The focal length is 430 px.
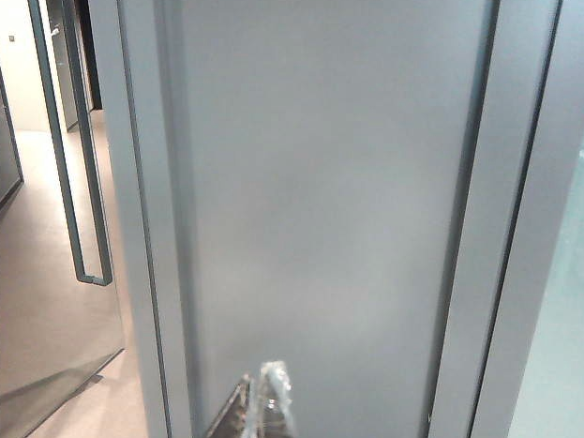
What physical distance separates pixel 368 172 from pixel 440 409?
18.9cm

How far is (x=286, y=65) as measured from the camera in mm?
277

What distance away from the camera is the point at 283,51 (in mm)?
275

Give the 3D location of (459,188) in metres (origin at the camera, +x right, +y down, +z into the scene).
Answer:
(0.106, -0.020, 0.269)

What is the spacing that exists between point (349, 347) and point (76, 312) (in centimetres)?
172.2

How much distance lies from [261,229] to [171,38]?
145 millimetres

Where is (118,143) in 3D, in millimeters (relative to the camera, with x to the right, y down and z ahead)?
(-128, -55, 318)

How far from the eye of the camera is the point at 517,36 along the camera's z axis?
227 millimetres

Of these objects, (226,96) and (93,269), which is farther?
(93,269)

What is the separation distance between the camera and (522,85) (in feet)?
0.77

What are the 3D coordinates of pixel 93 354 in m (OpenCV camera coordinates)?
(-0.777, 0.532, 1.693)

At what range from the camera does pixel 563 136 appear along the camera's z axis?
234mm

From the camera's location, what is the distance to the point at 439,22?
244mm

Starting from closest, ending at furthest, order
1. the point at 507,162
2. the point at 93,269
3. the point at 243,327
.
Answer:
the point at 507,162 → the point at 243,327 → the point at 93,269

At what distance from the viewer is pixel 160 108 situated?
0.30m

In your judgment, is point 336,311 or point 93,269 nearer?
point 336,311

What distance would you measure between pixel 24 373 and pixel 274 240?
1478mm

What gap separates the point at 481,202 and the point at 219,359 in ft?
0.81

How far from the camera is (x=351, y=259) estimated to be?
1.009 ft

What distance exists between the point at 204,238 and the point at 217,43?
14.3 cm

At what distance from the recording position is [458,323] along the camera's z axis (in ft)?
0.97

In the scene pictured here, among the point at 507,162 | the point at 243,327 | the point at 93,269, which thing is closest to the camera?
the point at 507,162

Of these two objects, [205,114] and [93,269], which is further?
[93,269]
